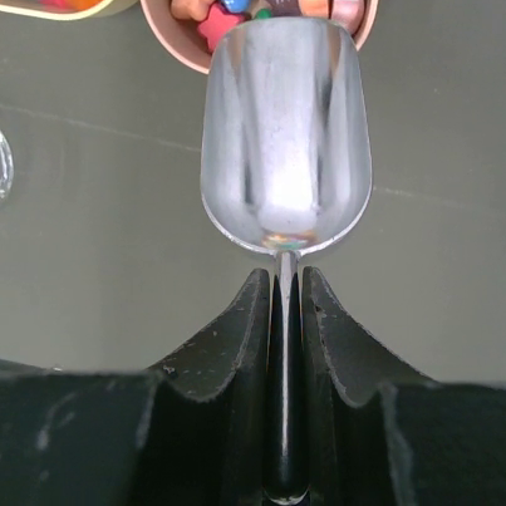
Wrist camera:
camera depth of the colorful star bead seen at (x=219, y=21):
9.3 in
